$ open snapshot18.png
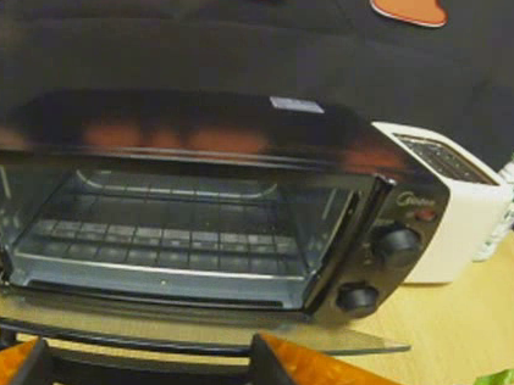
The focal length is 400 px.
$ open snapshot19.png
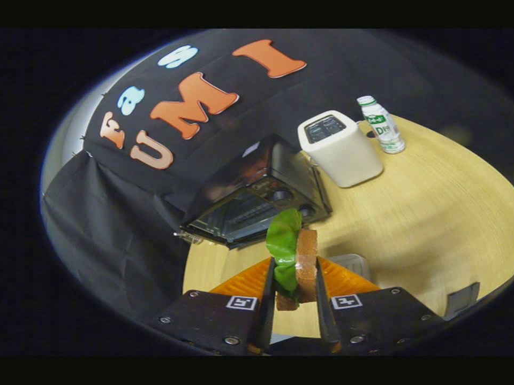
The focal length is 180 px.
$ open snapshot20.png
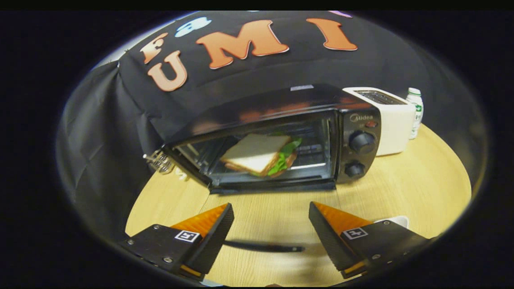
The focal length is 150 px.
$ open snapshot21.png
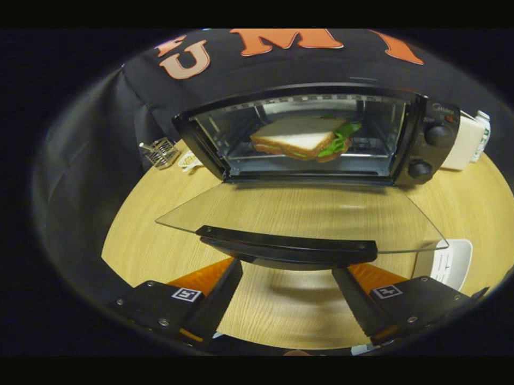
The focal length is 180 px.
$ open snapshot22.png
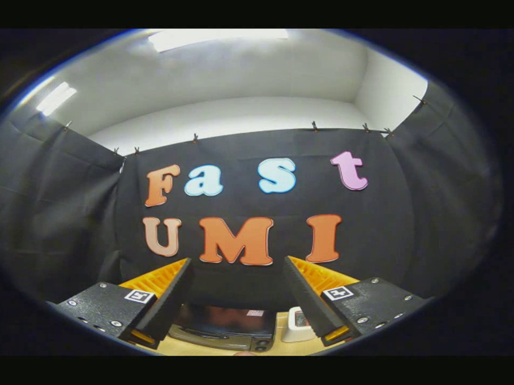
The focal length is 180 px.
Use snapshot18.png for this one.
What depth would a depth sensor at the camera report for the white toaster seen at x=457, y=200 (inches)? About 13.5in.
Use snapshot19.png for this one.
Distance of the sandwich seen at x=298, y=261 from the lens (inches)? Somewhere near 4.7in.
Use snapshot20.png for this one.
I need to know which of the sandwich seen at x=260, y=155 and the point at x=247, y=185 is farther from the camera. I think the point at x=247, y=185.
